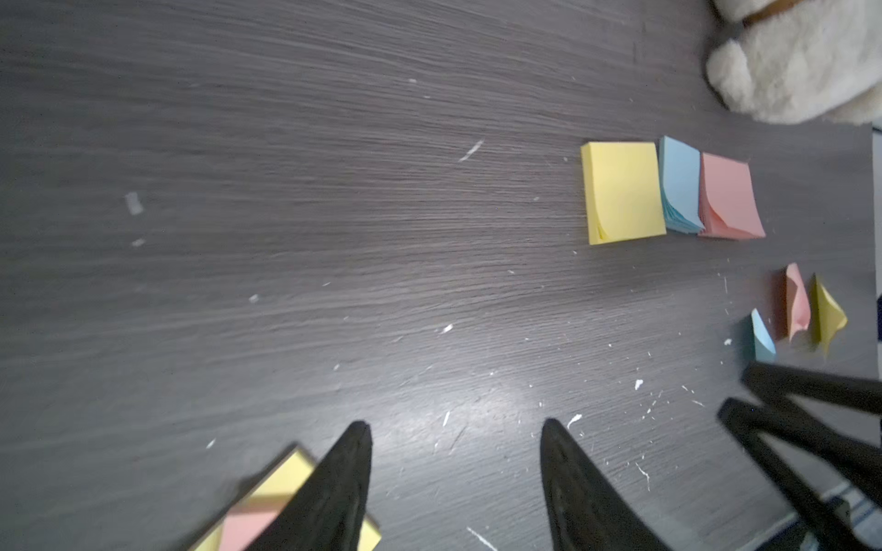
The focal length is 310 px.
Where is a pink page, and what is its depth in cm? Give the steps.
Location: (797, 297)
Opposite edges: (796, 264), (799, 330)
Size in the image = sqrt((799 - 796)**2 + (330 - 264)**2) = 66 px
Actual size ~ 7.4 cm
Depth = focal length * actual size / size in the image = 310 * 7.4 / 66 = 34.8 cm
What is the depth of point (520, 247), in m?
0.226
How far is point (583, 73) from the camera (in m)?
0.249
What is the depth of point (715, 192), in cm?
29.5
